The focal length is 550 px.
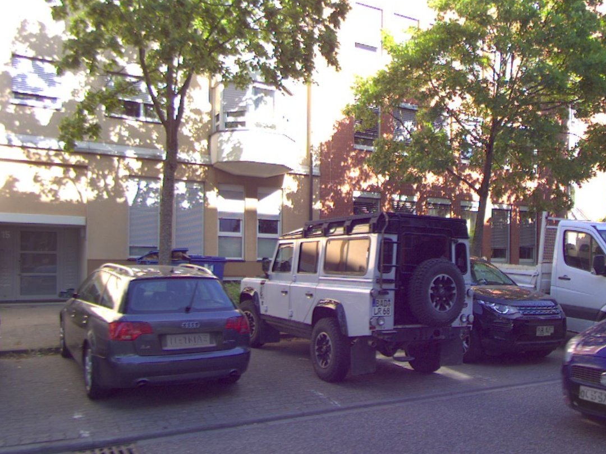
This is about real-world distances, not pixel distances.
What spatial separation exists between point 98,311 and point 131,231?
12055mm

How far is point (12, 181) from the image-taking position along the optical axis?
16.0 m

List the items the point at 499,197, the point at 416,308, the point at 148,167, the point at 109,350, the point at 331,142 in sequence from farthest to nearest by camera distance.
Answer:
the point at 499,197
the point at 331,142
the point at 148,167
the point at 416,308
the point at 109,350

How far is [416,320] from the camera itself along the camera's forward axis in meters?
6.68

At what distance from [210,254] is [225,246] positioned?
1.48 metres

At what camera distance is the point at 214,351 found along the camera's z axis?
19.1ft

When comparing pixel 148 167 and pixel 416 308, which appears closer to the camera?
pixel 416 308

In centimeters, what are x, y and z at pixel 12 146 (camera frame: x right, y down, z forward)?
(-789, -208, 1591)

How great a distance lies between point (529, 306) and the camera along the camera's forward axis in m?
8.27

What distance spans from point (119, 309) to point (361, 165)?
52.6 ft

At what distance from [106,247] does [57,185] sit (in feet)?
6.92

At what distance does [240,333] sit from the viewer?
598 cm

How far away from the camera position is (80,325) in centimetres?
561

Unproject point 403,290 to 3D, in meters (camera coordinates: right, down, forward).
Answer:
(1.17, 0.71, 6.36)

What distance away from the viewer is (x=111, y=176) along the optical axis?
17.0 metres

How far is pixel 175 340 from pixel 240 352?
746 millimetres

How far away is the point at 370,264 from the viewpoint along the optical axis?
20.9 feet

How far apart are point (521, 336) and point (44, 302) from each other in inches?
500

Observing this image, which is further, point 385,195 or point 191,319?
point 385,195

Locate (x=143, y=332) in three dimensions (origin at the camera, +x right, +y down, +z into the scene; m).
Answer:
(-1.60, 1.02, 5.64)

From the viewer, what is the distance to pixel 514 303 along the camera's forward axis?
8134mm

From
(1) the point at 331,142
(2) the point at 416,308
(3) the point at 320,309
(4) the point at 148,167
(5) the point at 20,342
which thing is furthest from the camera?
(1) the point at 331,142

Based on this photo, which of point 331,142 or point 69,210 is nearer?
point 69,210
